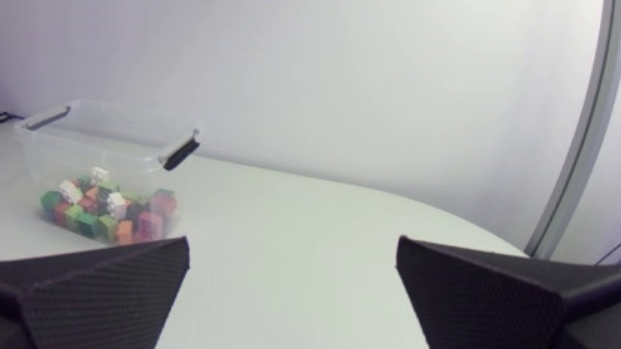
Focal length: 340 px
Which is nearer to the camera, would you say: the spot at column 109, row 300 or the spot at column 287, row 273?
(1) the spot at column 287, row 273 (2) the spot at column 109, row 300
Answer: 2
How do the spot at column 41, row 227 and the spot at column 430, row 258 compare, which is closer to the camera?
(1) the spot at column 41, row 227 (2) the spot at column 430, row 258
Answer: 2
camera to the spot at column 345, row 75 distance pls
(1) 73.8 centimeters (2) 153.0 centimeters (3) 35.6 centimeters
Answer: 1
